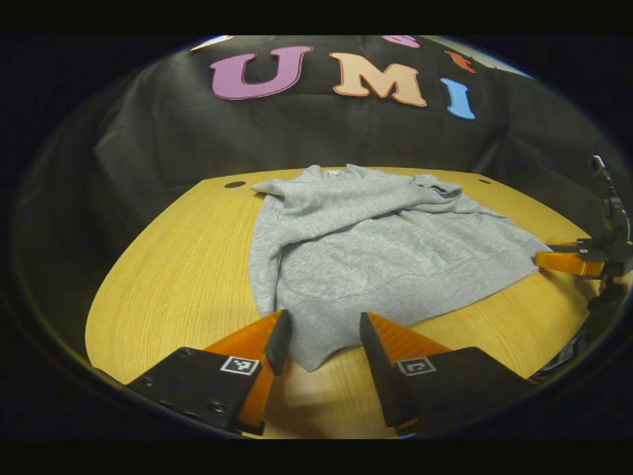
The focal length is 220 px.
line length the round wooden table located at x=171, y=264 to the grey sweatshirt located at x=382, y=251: 26.1 centimetres
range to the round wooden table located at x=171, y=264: 22.0 centimetres
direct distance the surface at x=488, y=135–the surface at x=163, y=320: 117.1 centimetres
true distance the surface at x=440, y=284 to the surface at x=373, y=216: 16.2 centimetres
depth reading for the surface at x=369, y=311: 15.8 centimetres
